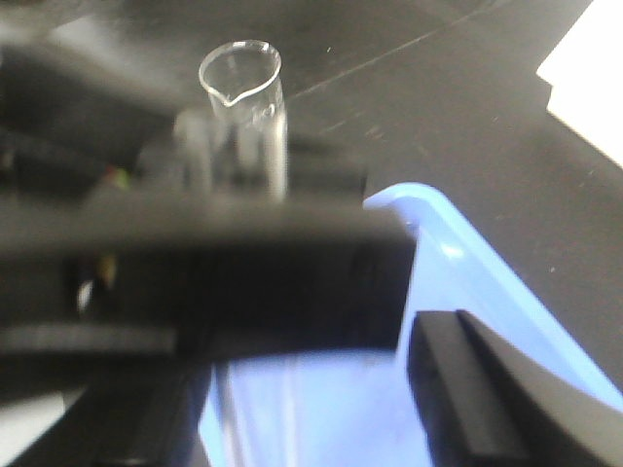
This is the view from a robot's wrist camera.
Prompt: How far back from the lens is the spot at column 477, row 168?
Options: 32.1 centimetres | 48.9 centimetres
Response: 48.9 centimetres

Prompt: The spot at column 48, row 178 farther than the spot at column 187, row 415 by?
Options: 6.8 centimetres | 3.3 centimetres | 1.6 centimetres
Response: 3.3 centimetres

Prompt: What is the distance between the camera and the spot at column 581, row 300?
Options: 39.5 centimetres | 26.1 centimetres
Response: 39.5 centimetres

Prompt: Note to self: check how much farther the spot at column 383, row 377 is from the camera than the spot at column 37, row 220.
Options: 64.4 centimetres | 135.4 centimetres | 284.8 centimetres | 30.6 centimetres
Response: 30.6 centimetres

